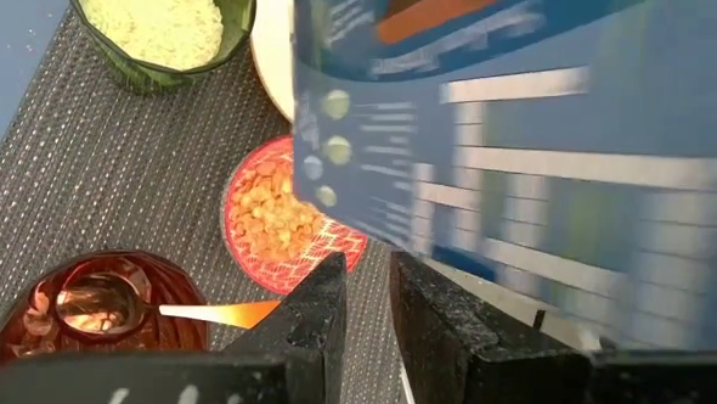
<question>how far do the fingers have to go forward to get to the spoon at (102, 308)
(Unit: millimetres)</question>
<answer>104 millimetres in the pointing direction.</answer>
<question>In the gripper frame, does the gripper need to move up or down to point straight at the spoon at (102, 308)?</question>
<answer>Move the gripper down.</answer>
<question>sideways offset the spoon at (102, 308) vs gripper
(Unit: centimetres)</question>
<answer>From here, 14.9 centimetres to the left.</answer>
